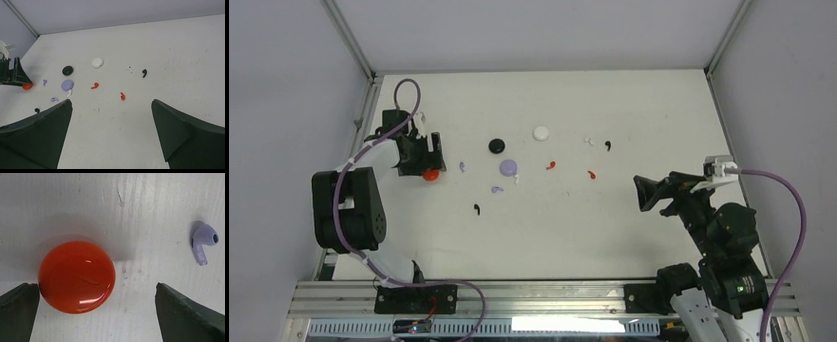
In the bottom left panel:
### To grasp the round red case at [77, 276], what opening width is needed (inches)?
1.9 in

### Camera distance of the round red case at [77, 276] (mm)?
145 mm

